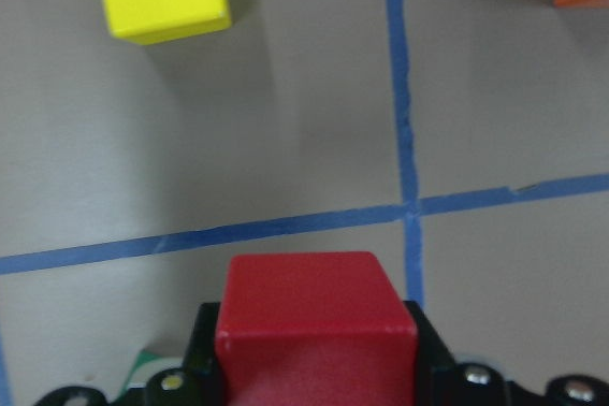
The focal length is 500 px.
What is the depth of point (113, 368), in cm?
28.5
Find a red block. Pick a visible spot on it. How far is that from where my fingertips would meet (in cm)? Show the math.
Where the fingertips would meet: at (306, 328), depth ≈ 16.0 cm
Red block: at (316, 331), depth ≈ 12.0 cm
Ahead = object depth - fingertip depth = 12.0 - 16.0 = -4.0 cm
Right of the fingertips ≈ -0.1 cm
Down from the fingertips ≈ -1.4 cm
Total distance = √(ahead² + right² + down²) = √((-4.0)² + (-0.1)² + (-1.4)²) = 4.2 cm
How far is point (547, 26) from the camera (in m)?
0.262
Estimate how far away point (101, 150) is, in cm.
26.8
